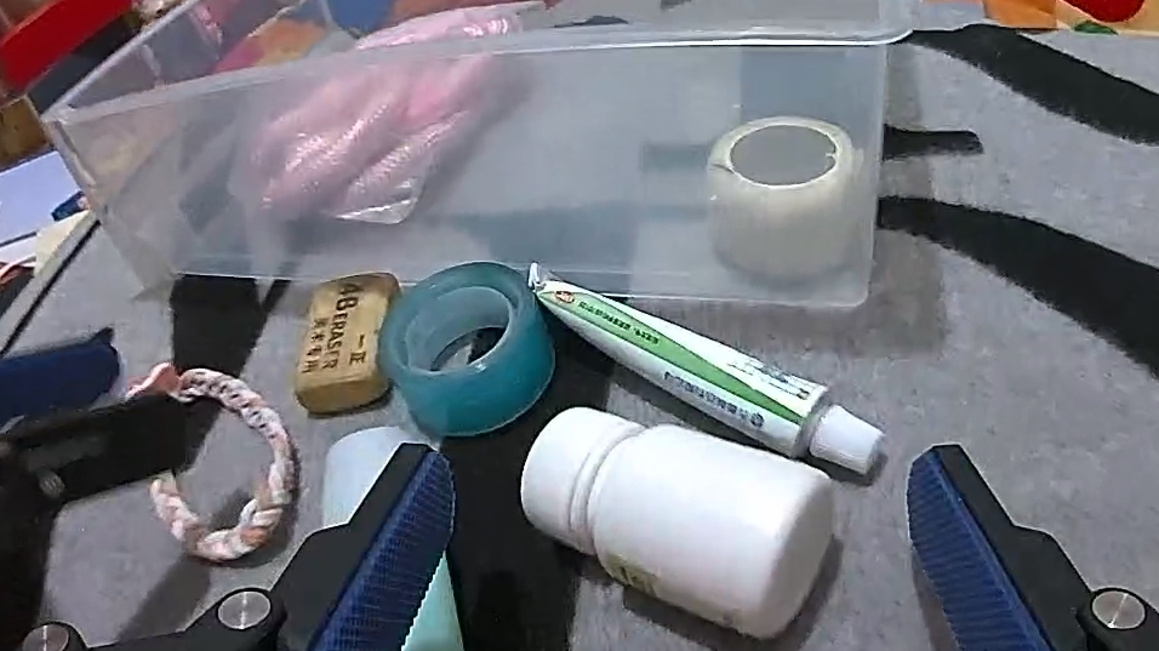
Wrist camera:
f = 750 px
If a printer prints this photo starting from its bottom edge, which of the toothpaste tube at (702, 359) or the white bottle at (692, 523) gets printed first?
The white bottle
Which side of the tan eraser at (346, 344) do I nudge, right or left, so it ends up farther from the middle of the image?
Right
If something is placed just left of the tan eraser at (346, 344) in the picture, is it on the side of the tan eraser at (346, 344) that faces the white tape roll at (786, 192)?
No
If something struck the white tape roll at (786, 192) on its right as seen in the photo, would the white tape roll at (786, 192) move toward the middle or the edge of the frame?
The middle
